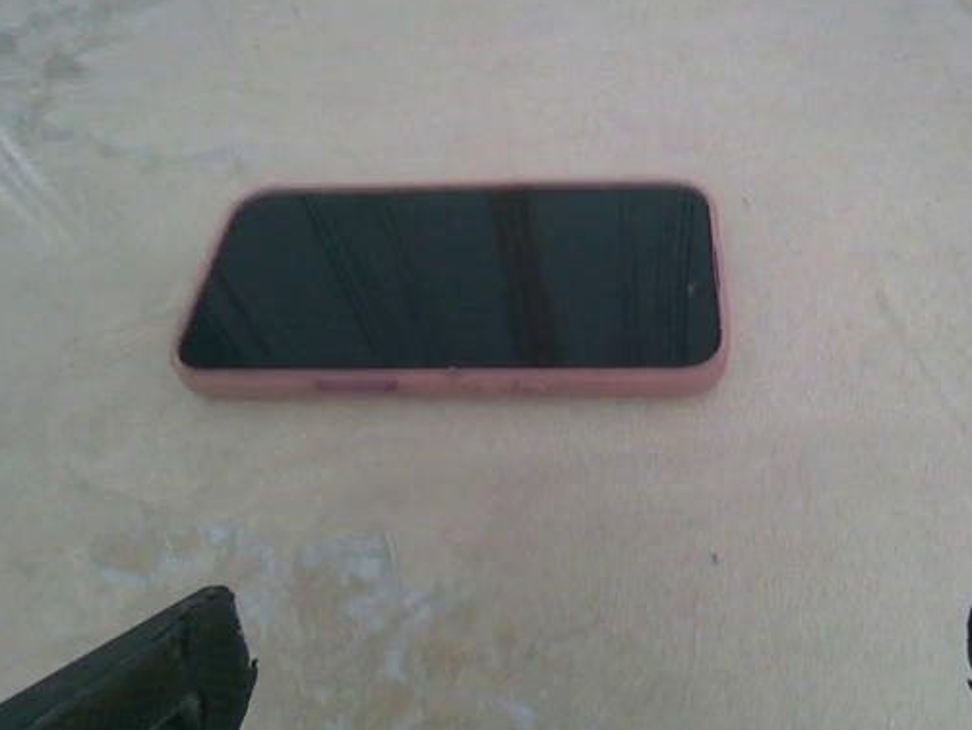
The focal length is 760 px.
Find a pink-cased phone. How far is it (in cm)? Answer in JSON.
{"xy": [450, 283], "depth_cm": 21.2}
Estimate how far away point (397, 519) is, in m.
0.183
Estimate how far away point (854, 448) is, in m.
0.190
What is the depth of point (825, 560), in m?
0.174
